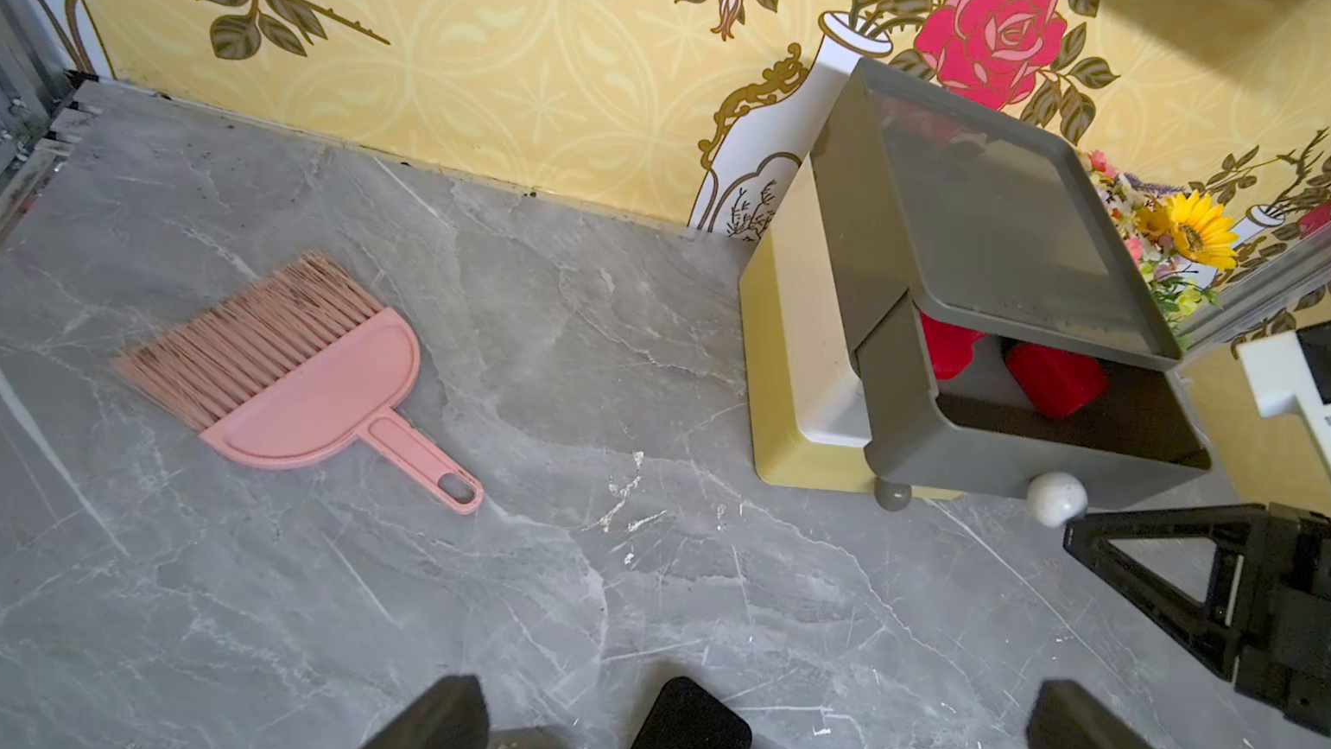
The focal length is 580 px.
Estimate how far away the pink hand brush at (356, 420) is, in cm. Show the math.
Physical size ≈ 19.3 cm
Edge pixels: (214, 307), (471, 512)
Size in the image = √((471 − 214)² + (512 − 307)²) = 329 px
Distance from the camera = focal length × physical size / size in the image = 580 × 19.3 / 329 = 34.0 cm
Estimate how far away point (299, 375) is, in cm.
34.7
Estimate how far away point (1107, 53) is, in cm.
48.4
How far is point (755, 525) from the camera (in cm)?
43.0
